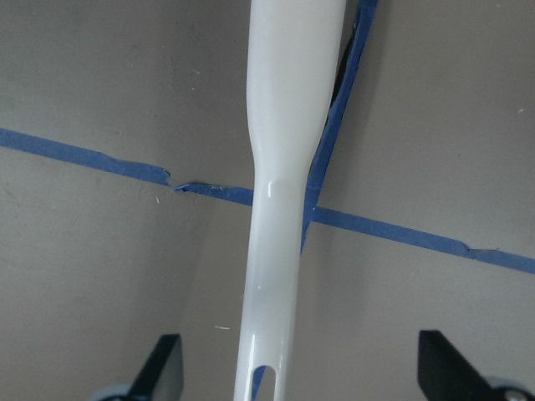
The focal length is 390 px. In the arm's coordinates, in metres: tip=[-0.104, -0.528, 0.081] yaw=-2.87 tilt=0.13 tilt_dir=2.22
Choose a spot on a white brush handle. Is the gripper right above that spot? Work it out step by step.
White brush handle: pixel (294, 33)
Going straight down, the gripper lands at: (297, 337)
Gap right in the picture ≈ 0.001 m
Gap up in the picture ≈ 0.124 m
Picture right, in the arm's axes = (cos(yaw), sin(yaw)) = (cos(-2.87), sin(-2.87)) = (-0.963, -0.268)
Picture up, in the arm's axes = (-sin(yaw), cos(yaw)) = (0.268, -0.963)
Move = gap right * picture right + gap up * picture up = 0.001 * (-0.963, -0.268) + 0.124 * (0.268, -0.963) = (0.032, -0.120) m
New position = tip + move = (-0.104, -0.528) + (0.032, -0.120) = (-0.072, -0.648) m
Distance to move = sqrt(0.032^2 + (-0.120)^2) = 0.124 m
Lined up (within 0.02 m)? 0.124 >= 0.02, so no
